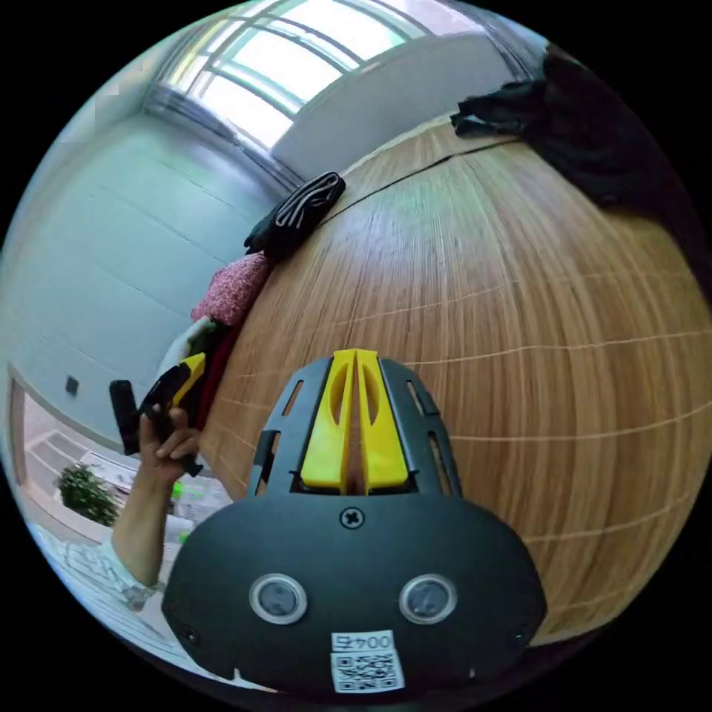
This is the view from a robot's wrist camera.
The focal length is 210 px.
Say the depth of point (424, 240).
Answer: I'd say 0.274m.
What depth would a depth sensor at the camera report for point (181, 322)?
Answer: It's about 1.314m away.
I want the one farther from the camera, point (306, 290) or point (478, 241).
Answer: It's point (306, 290).
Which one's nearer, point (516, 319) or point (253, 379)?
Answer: Point (516, 319) is closer to the camera.
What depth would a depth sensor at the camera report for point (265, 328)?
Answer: 0.552m or so.
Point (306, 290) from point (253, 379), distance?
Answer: approx 0.246m
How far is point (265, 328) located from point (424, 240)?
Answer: I get 0.466m.
